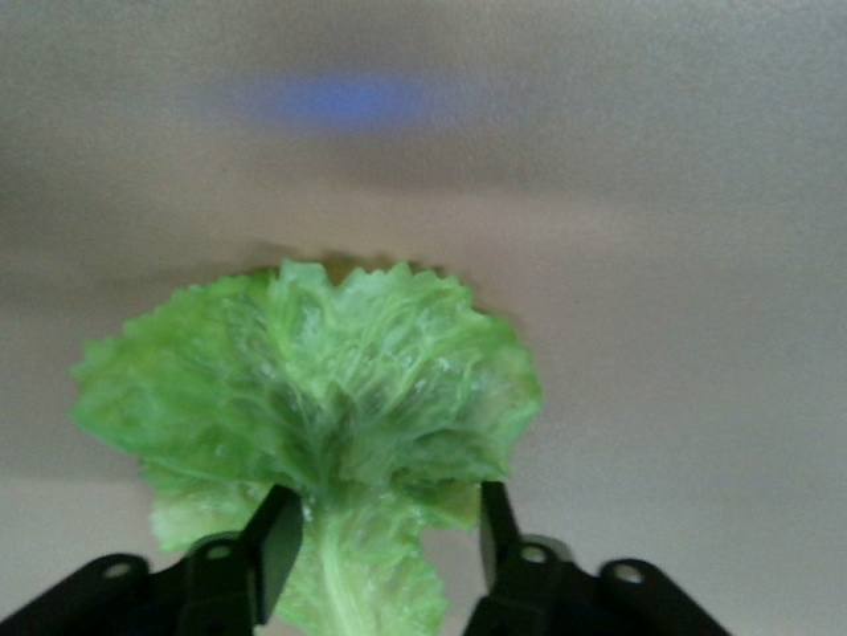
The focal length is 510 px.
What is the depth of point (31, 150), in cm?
10.3
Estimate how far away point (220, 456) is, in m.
0.127
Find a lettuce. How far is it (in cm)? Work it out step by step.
Position in the image: (368, 394)
Edges: (116, 336), (477, 498)
Size in the image = √((477 − 116)² + (498 − 336)²) = 396 px
Real size ≈ 9.9 cm
Distance = focal length × real size ÷ size in the image = 510 × 9.9 ÷ 396 = 12.8 cm
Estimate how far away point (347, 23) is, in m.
0.092
